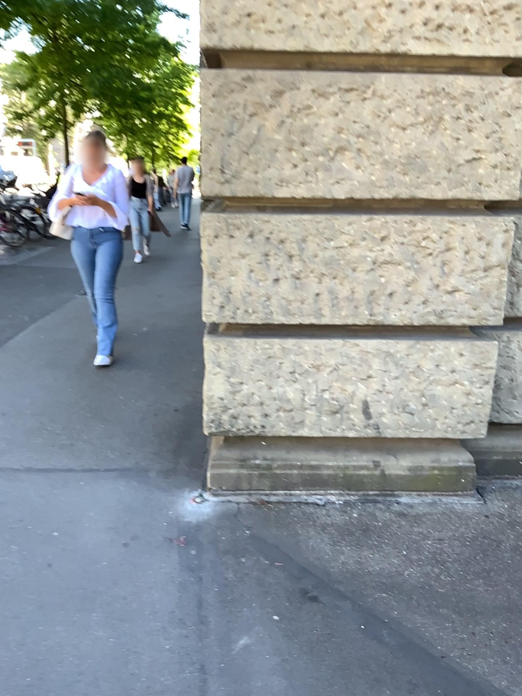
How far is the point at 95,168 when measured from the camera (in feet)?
14.0

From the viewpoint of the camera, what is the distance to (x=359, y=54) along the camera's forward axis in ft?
7.00

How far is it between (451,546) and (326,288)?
114cm

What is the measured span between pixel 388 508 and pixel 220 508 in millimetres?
732

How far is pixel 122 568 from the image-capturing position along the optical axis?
6.95 ft

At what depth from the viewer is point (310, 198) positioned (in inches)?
89.3

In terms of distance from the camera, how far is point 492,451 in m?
2.67

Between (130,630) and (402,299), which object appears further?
(402,299)

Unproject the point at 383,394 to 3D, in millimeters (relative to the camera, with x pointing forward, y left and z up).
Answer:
(2506, -521, -208)

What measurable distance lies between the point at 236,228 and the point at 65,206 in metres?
2.56

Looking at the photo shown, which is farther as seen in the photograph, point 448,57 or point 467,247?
point 467,247

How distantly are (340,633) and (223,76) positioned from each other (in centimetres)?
196

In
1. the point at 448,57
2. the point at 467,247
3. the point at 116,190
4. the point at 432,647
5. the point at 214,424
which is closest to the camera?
the point at 432,647

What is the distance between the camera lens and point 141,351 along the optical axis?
182 inches

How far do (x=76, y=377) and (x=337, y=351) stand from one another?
7.33 feet

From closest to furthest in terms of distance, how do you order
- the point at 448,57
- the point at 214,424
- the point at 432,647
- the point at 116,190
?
the point at 432,647
the point at 448,57
the point at 214,424
the point at 116,190

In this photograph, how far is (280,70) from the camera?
7.04ft

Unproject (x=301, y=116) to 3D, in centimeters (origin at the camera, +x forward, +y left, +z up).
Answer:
(218, -15, 86)

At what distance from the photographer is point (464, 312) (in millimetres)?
2414

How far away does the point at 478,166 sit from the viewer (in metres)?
2.24

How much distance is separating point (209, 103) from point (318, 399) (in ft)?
4.12

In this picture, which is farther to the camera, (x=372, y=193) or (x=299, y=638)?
(x=372, y=193)

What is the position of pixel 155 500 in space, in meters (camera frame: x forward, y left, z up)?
(2.56, 0.47, -0.68)
